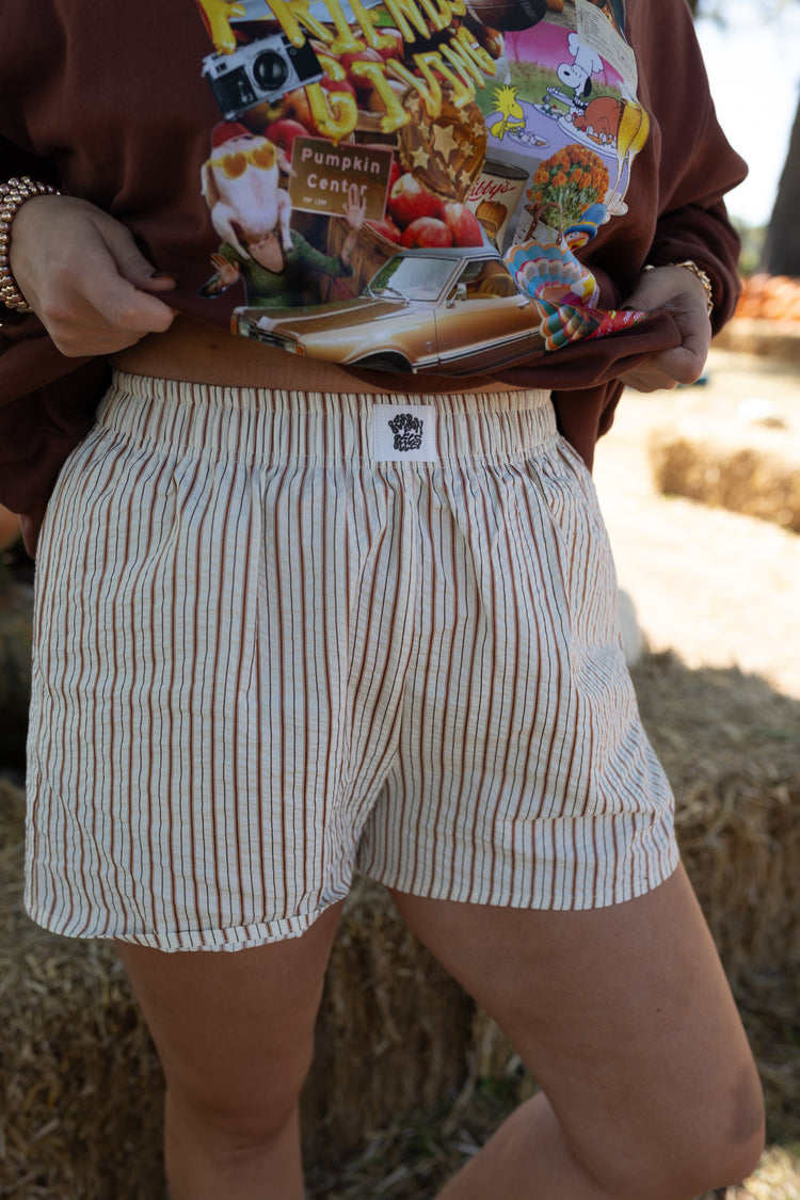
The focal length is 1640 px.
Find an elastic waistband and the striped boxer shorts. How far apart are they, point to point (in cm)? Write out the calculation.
Elastic waistband: at (318, 421), depth ~ 115.4 cm
Striped boxer shorts: at (329, 668), depth ~ 114.4 cm
Gap across the image ~ 17.3 cm
Depth gap = 115.4 - 114.4 = 1.0 cm
Total distance = sqrt(gap across the image**2 + depth gap**2) = sqrt(17.3**2 + 1.0**2) = 17.3 cm
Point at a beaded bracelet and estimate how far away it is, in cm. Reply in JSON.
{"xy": [698, 275], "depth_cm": 132.0}
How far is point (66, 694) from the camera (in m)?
1.180
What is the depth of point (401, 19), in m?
1.086
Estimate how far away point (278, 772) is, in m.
1.150
